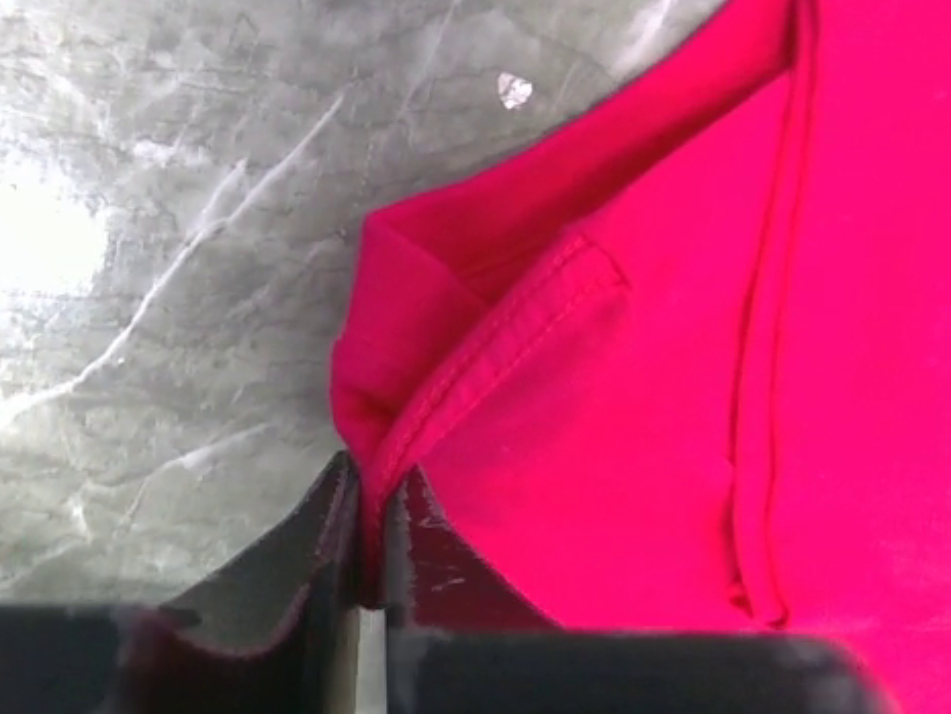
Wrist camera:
### Along the gripper's pointing direction, how far is the fingertip plane from the red cloth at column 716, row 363? Answer in a sentence.
Along the tool axis, the red cloth sits beyond the tool tip by 3.8 centimetres.

### Relative to the TCP, is the red cloth off to the right? (Y/N)
Y

